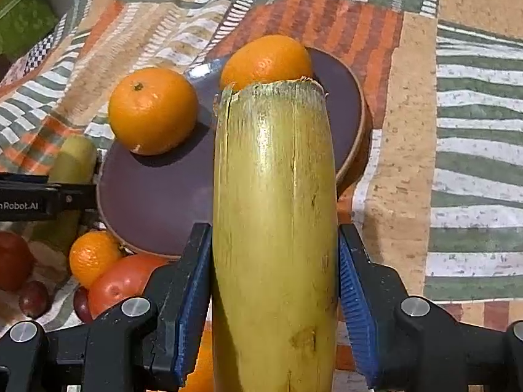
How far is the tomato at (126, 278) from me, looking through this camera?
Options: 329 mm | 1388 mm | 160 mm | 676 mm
160 mm
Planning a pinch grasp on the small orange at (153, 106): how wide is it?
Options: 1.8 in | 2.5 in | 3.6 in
2.5 in
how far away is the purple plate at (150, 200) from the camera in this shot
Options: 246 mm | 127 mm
246 mm
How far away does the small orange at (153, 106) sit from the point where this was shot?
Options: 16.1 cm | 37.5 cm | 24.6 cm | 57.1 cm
24.6 cm
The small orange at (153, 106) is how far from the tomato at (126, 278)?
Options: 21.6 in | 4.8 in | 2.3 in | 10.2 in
4.8 in
